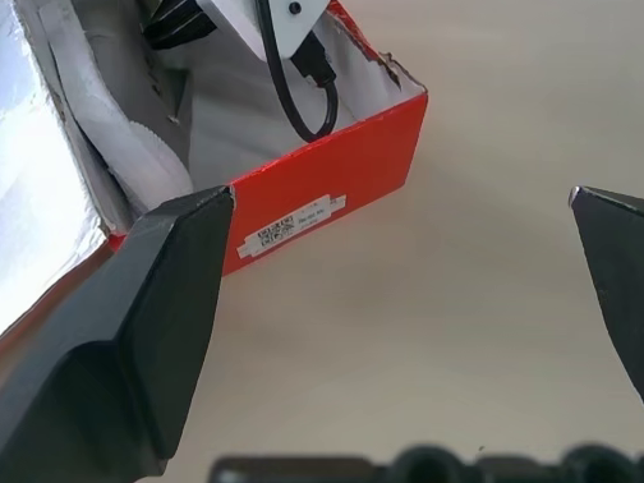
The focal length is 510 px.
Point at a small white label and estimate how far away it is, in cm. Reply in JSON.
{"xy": [289, 228], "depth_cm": 25.9}
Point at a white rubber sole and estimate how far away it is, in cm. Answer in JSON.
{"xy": [134, 145], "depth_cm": 22.8}
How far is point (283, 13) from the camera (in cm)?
21.5
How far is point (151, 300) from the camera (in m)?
0.066
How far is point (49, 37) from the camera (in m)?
0.247
